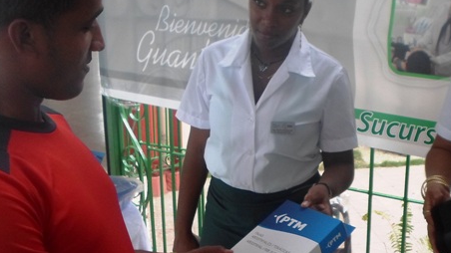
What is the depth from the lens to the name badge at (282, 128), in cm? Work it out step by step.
Edge pixels: (270, 127), (295, 127)
True size across the line of sight ≈ 6.1 cm
Size in the image = 295 − 270 = 25 px
Focal length ≈ 550 px
Depth = focal length × true size / size in the image = 550 × 6.1 / 25 = 134.2 cm
